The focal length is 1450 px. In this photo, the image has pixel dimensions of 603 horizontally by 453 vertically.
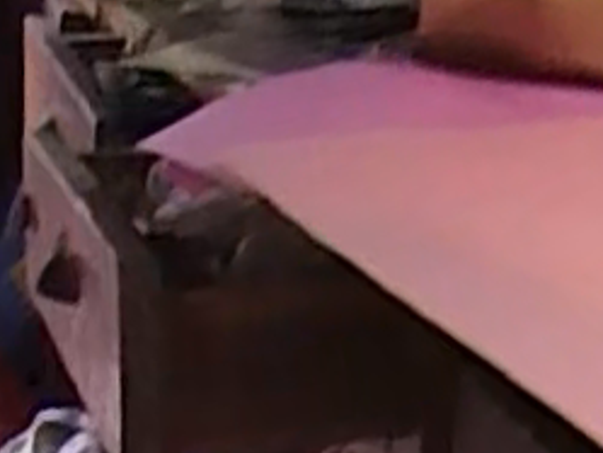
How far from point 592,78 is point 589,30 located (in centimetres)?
3.7

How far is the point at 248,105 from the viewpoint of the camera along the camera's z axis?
2.627 ft

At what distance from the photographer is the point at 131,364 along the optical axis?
77.1cm

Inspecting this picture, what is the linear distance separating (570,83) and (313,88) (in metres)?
0.143

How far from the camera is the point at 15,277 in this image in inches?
78.97

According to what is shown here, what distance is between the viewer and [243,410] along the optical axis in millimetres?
779

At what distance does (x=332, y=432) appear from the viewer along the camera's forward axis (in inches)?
31.21

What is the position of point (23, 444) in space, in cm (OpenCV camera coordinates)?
(-28.7, 22.4, 150.6)

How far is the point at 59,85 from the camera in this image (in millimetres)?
1198

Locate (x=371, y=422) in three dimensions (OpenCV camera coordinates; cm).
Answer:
(3.7, 10.4, 78.1)

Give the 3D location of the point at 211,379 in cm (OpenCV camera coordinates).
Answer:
(-4.7, 8.0, 77.1)

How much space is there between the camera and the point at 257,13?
102.0 centimetres

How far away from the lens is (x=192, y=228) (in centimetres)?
83.4

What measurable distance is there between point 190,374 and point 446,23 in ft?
0.792

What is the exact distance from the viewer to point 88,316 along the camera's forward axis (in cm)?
89.2
